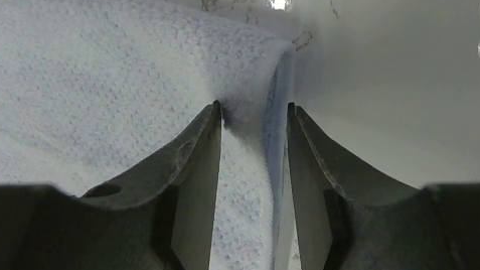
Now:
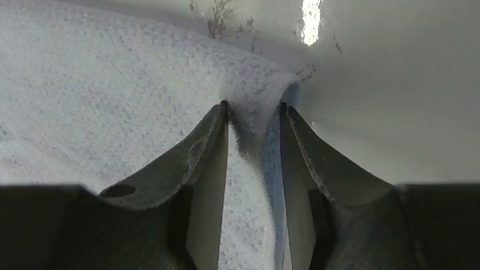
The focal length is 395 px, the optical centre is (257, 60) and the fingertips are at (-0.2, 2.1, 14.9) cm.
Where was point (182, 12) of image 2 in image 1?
out of view
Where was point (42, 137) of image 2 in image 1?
[20, 126]
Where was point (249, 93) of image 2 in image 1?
[245, 61]
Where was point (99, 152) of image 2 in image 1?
[83, 137]
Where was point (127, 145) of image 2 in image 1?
[114, 127]
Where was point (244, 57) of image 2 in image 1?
[237, 28]
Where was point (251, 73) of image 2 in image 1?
[245, 42]
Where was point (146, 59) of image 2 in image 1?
[133, 35]
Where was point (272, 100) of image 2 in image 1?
[268, 67]
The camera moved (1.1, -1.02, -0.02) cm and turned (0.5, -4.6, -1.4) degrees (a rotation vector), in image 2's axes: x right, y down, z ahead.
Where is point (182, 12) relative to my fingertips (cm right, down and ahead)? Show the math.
Match in image 1: out of view, so can't triangulate
Estimated depth: about 16.8 cm
Right of the camera = (x - centre x) * depth / focal length = (182 - 257) * 16.8 / 395 = -3.2 cm
Down from the camera = (y - centre y) * depth / focal length = (12 - 60) * 16.8 / 395 = -2.0 cm
From the fingertips = (right, down, depth) - fingertips = (-3.2, -2.0, 16.8) - (-0.2, 2.1, 14.9) = (-3.0, -4.1, 1.9) cm
Between the fingers? no
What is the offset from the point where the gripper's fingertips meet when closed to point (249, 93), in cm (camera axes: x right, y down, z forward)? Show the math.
Match in image 1: (245, 61)
Lens distortion: small
With the camera's turn undone = (245, 61) rotated by (-0.5, 4.6, 1.4) degrees = (277, 65)
Disparity in x = 277 - 249 = 28 px
Pixels from centre = 277 - 257 = 20 px
Depth = (focal length * move right - pixels from centre * move ahead) / disparity = (395 * 1.1 - 20 * (-0.02)) / 28 = (434.5 - (-0.4)) / 28 = 434.9 / 28 = 15.5 cm
Right of the camera = (x - centre x) * depth / focal length = (249 - 257) * 15.5 / 395 = -0.3 cm
Down from the camera = (y - centre y) * depth / focal length = (93 - 60) * 15.5 / 395 = 1.3 cm
From the fingertips = (right, down, depth) - fingertips = (-0.3, 1.3, 15.5) - (-0.2, 2.1, 14.9) = (-0.1, -0.8, 0.6) cm
Between the fingers? maybe
